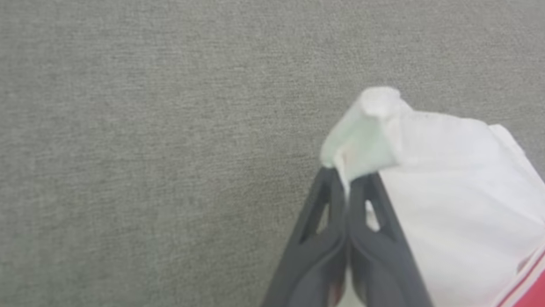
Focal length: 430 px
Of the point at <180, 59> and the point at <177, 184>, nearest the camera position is the point at <177, 184>.
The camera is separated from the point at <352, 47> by 26.7 cm.
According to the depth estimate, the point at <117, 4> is 25.1 cm from the camera.
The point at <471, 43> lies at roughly 29.1 cm from the camera.
